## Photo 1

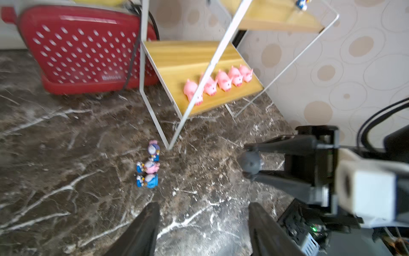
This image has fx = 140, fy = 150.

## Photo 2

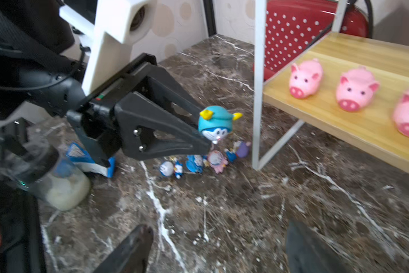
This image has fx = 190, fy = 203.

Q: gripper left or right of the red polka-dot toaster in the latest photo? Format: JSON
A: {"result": "left"}
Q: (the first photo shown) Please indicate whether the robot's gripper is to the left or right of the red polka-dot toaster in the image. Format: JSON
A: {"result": "right"}
